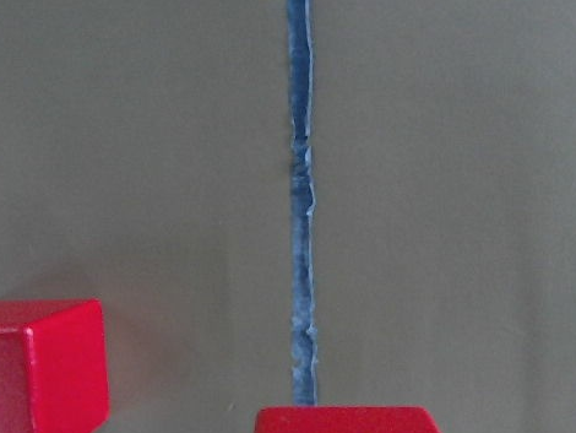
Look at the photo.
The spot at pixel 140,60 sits 22.1 cm from the camera.
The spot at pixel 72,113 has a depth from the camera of 22.5 cm.
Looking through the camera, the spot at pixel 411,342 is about 21.0 cm away.
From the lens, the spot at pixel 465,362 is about 20.8 cm away.
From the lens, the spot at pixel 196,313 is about 22.1 cm away.
